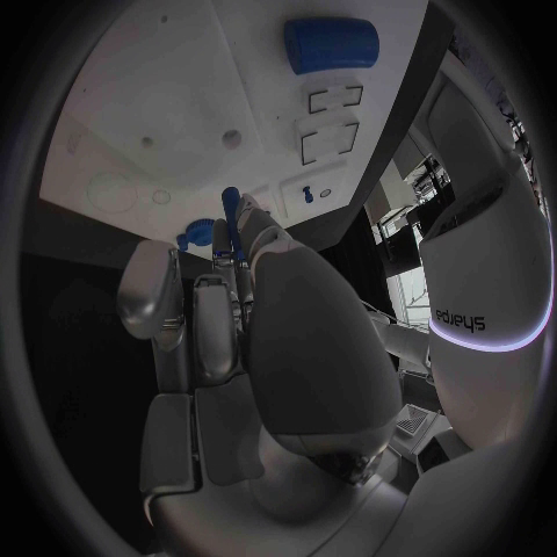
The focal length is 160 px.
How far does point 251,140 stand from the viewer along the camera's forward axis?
0.124m

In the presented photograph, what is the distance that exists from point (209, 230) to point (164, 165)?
0.133 meters

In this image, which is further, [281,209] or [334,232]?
[334,232]

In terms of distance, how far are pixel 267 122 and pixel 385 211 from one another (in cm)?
154.9

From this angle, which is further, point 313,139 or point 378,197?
point 378,197

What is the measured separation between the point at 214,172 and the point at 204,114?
0.058 m

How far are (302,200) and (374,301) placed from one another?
1431 millimetres

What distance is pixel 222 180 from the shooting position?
17.1cm

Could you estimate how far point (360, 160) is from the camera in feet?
0.672

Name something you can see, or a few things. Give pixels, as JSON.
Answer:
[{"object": "peg", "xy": [229, 208]}]

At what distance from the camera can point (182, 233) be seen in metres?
0.234

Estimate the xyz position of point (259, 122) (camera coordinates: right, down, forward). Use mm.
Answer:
(-14, -118, 120)

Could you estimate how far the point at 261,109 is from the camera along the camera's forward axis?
10.9cm

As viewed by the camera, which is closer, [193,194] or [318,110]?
[318,110]

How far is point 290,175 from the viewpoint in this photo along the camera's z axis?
0.677 feet

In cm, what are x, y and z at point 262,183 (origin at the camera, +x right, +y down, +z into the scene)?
(-1.6, -10.5, 20.3)

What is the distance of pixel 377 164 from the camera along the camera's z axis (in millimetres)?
226

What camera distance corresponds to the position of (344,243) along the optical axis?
1.372 m
